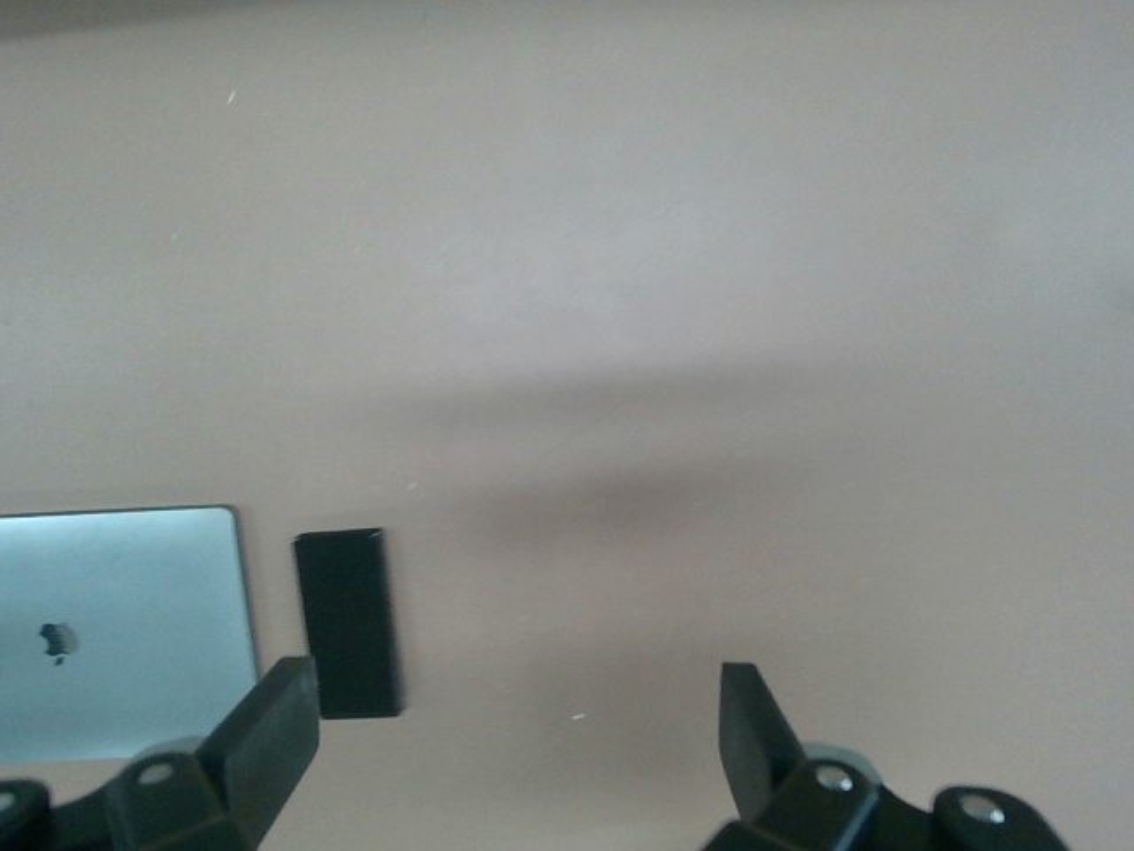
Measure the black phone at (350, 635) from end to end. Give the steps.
True span ≈ 15.7 cm
Opposite edges: (337, 530), (361, 717)
Span in pixels = √((361 - 337)² + (717 - 530)²) = 189 px
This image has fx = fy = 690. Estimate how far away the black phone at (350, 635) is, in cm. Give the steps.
Distance from the camera = focal length · true span / span in pixels = 690 · 15.7 / 189 = 57.3 cm
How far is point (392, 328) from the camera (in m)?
0.515
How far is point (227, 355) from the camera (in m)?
0.521
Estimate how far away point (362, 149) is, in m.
0.494
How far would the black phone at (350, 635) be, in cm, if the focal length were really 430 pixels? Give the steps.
Distance from the camera = focal length · true span / span in pixels = 430 · 15.7 / 189 = 35.7 cm
